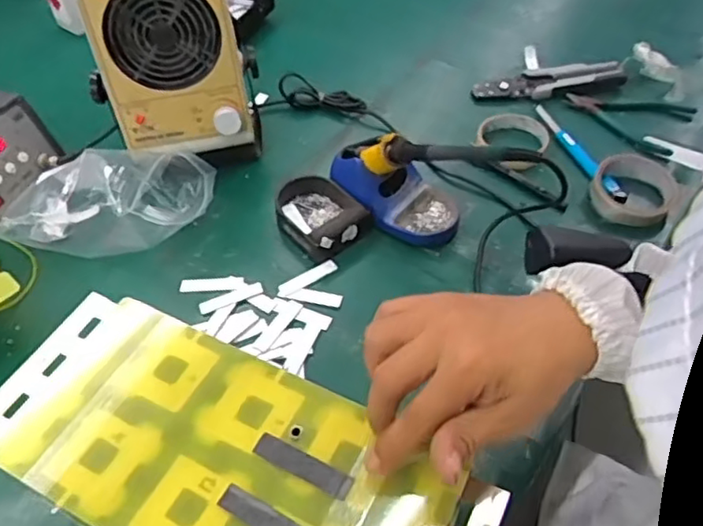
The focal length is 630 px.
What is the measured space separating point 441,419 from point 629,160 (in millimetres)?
491

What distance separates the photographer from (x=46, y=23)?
997 millimetres

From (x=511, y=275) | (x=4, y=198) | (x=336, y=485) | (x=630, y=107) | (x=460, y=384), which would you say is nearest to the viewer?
(x=460, y=384)

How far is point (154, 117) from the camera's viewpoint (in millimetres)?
669

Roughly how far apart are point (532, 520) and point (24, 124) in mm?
723

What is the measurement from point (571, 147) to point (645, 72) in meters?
0.186

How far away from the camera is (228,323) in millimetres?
612

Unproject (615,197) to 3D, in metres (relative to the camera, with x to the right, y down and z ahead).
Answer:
(0.292, -0.073, 0.694)

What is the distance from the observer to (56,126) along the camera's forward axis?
100.6cm

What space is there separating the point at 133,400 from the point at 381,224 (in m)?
0.333

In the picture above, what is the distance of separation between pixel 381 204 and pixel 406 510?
0.368 meters

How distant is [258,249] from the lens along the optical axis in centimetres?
67.8

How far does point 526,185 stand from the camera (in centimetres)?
71.2

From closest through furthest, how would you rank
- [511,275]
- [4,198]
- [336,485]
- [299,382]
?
[336,485]
[299,382]
[511,275]
[4,198]

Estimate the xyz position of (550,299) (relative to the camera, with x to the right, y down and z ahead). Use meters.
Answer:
(0.122, 0.022, 0.385)

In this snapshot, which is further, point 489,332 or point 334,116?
point 334,116

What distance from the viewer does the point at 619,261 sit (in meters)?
0.434

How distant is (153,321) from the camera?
448 millimetres

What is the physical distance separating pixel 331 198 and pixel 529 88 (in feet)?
1.031

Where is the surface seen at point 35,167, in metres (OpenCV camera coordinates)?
(-0.363, -0.110, 0.724)

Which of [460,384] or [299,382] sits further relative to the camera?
[299,382]

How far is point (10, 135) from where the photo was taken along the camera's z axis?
69.4cm

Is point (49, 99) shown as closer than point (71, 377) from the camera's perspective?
No
